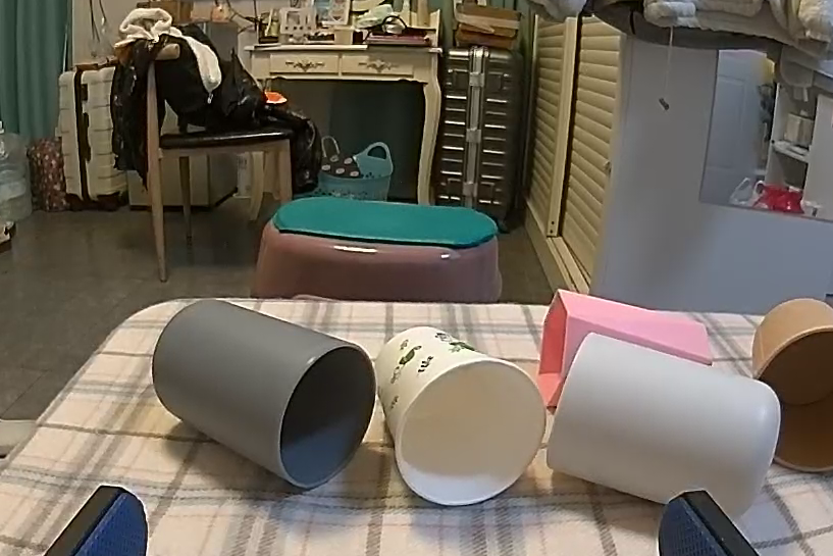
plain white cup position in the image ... column 665, row 432
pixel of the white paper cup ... column 461, row 414
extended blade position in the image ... Extended blade not found.
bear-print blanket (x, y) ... Can't see any bear-print blanket.
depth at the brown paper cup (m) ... 0.34
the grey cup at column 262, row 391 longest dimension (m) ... 0.12
